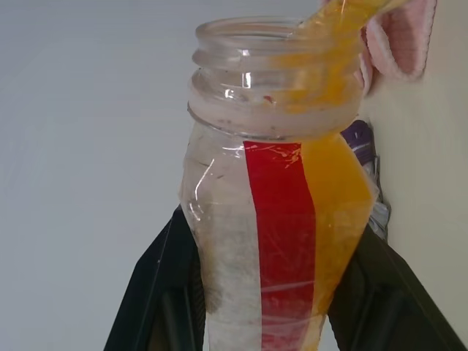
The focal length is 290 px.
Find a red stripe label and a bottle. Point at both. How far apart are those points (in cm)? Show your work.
Red stripe label: at (295, 259), depth ≈ 6.1 cm
Bottle: at (280, 233), depth ≈ 5.8 cm
Offset in the image plane ≈ 0.7 cm
Depth offset = 6.1 - 5.8 = 0.3 cm
Total distance = √(offset in the image plane² + depth offset²) = √(0.7² + 0.3²) = 0.8 cm
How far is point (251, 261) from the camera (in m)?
0.063
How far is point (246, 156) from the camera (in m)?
0.063
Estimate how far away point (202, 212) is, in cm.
6.1
